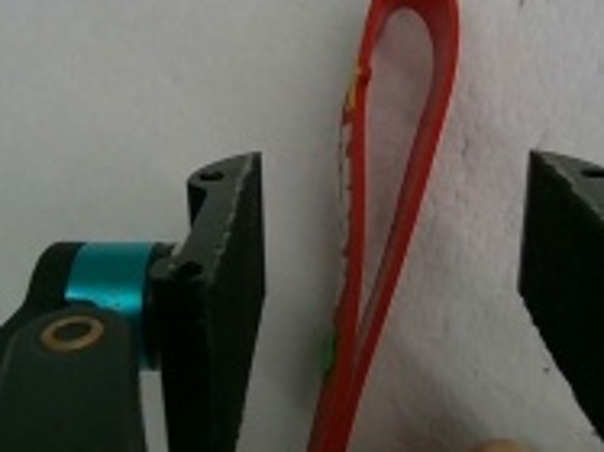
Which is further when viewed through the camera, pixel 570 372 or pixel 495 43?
pixel 495 43

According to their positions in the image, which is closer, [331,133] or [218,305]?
[218,305]

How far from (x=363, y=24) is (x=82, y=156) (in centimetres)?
6.2

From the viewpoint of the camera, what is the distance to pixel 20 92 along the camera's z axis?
14.2 centimetres

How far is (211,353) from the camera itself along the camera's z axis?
7.1cm

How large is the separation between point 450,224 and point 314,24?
0.159ft

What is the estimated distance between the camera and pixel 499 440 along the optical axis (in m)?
0.111

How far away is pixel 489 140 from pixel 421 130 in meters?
0.014

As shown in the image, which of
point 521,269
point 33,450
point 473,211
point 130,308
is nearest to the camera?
point 33,450

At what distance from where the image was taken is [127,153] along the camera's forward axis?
13.8 cm

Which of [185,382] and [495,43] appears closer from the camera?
[185,382]

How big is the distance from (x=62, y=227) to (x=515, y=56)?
94 mm

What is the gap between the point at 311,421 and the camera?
4.89 inches

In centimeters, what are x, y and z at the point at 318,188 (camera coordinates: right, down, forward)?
(0.3, -0.7, 13.3)

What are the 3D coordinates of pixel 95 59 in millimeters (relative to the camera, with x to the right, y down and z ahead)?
(-42, -34, 142)

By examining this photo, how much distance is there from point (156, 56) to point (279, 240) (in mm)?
46

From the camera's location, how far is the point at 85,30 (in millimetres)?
143

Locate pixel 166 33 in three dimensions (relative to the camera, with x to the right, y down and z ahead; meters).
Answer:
(-0.028, -0.039, 0.142)

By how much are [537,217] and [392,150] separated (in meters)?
0.043

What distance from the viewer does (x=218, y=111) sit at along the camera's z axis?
0.138 m

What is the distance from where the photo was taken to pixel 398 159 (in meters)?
0.134

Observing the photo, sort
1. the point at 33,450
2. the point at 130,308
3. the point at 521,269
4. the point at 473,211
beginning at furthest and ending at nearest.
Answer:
the point at 473,211
the point at 521,269
the point at 130,308
the point at 33,450

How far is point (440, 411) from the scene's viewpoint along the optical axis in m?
0.123
